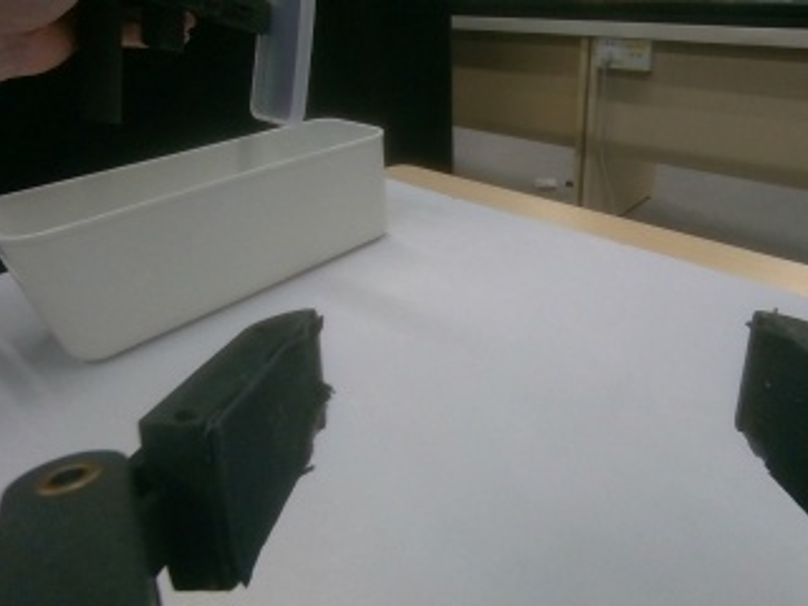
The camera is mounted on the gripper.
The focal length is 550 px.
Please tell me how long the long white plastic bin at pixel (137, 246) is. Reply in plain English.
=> It comes to about 25.4 centimetres.
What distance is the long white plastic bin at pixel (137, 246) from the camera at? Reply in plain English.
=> Roughly 34.0 centimetres from the viewpoint.
